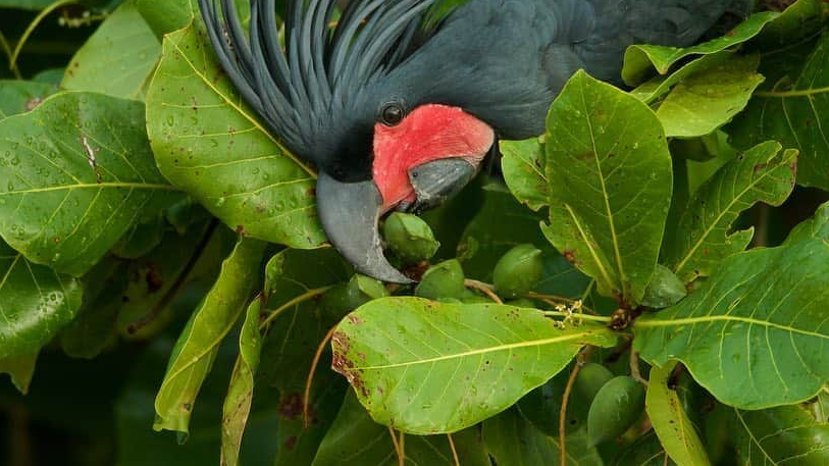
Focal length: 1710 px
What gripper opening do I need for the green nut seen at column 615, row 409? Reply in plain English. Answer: Maybe 2.8 cm.
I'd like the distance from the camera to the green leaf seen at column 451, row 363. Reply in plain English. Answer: Roughly 99.7 cm from the viewpoint.
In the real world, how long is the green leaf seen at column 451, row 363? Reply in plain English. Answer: close to 16.2 cm
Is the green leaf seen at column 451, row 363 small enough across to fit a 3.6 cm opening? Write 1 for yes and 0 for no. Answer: 0
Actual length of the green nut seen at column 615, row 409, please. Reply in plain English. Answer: 4.6 cm.
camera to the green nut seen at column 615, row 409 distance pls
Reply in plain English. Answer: It's 102.0 cm away.
